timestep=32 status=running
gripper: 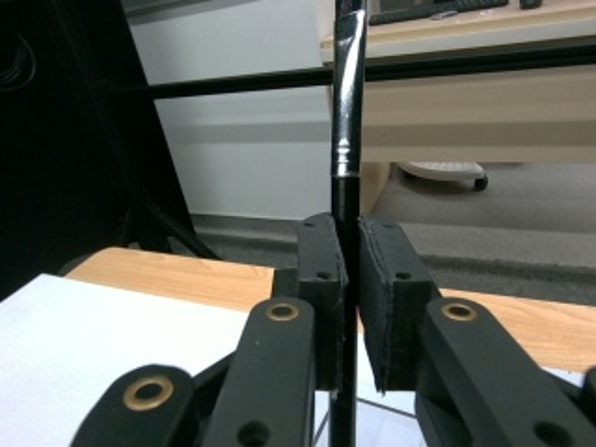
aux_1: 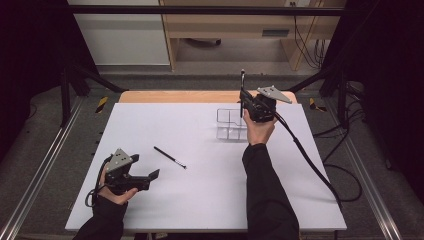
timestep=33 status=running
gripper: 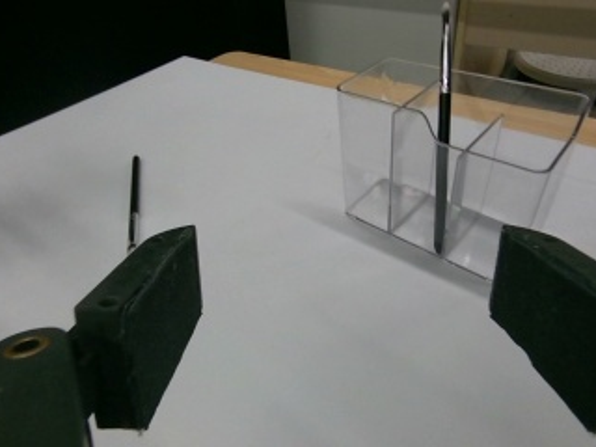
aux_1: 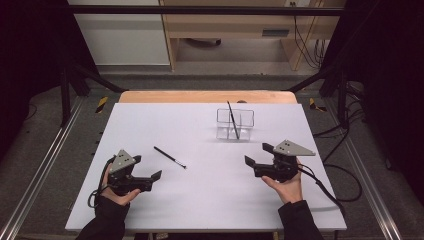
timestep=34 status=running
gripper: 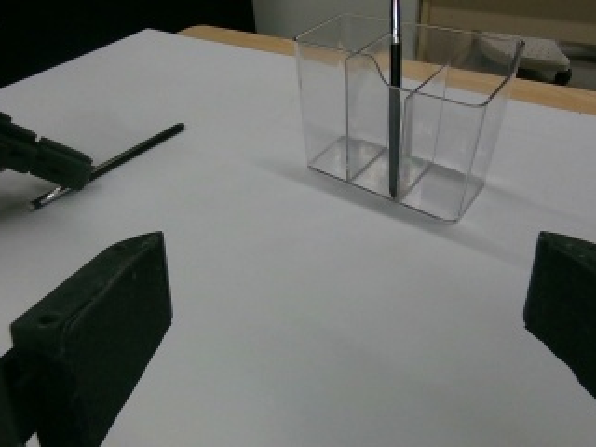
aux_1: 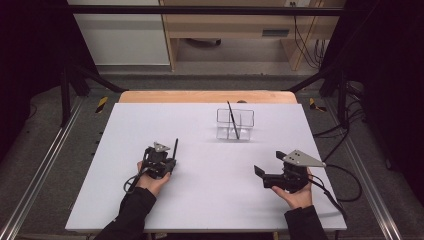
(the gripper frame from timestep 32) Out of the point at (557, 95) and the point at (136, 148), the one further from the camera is the point at (136, 148).
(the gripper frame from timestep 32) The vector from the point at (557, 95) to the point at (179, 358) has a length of 119 centimetres.
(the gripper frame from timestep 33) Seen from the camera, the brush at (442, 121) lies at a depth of 25 centimetres.
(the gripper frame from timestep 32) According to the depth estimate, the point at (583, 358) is 31 centimetres from the camera.
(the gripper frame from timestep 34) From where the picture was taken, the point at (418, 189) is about 26 centimetres away.
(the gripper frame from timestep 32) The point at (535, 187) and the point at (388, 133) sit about 80 centimetres from each other.
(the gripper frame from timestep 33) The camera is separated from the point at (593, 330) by 7 centimetres.
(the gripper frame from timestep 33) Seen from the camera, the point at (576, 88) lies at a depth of 156 centimetres.
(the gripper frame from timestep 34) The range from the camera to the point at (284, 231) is 27 centimetres.
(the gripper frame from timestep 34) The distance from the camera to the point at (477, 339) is 20 centimetres.
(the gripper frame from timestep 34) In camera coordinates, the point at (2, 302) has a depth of 25 centimetres.
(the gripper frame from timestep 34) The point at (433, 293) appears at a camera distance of 23 centimetres.
